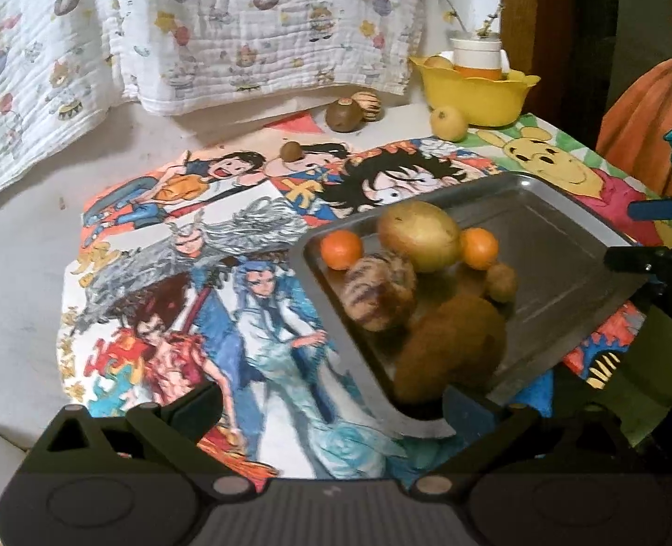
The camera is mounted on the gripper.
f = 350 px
Seen from the camera, the surface at (552,129) lies at a depth of 49.8 centimeters.
Seen from the camera, the surface at (479,59) lies at a depth of 43.1 centimeters.
Seen from the camera, the surface at (167,508) lies at a depth of 4.4 centimeters.
